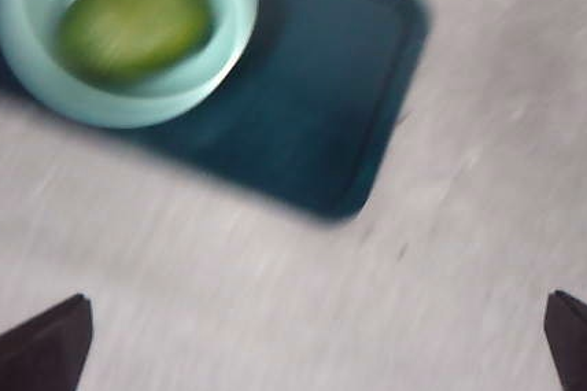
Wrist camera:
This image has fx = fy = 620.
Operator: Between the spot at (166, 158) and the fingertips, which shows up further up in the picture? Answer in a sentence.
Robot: In the picture, the spot at (166, 158) appears further up.
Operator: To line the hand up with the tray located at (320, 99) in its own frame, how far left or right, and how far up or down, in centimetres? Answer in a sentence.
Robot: The alignment correction needed for the tray located at (320, 99) in the gripper's frame is 0.1 cm to the right and 2.8 cm down.
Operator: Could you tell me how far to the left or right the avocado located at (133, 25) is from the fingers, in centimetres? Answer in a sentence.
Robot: With respect to the gripper tips, the lateral displacement of the avocado located at (133, 25) is 9.5 cm to the left.
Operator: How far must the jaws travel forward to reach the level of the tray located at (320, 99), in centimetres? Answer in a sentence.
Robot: Counting only the direction the gripper points, the tray located at (320, 99) is ahead of the jaw tips by 26.2 cm.
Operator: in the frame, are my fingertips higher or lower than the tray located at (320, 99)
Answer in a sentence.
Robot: In the frame, the fingertips appear lower than the tray located at (320, 99).
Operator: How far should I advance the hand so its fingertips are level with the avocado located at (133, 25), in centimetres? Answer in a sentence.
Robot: To be level with the avocado located at (133, 25), the gripper must still advance 21.8 cm.
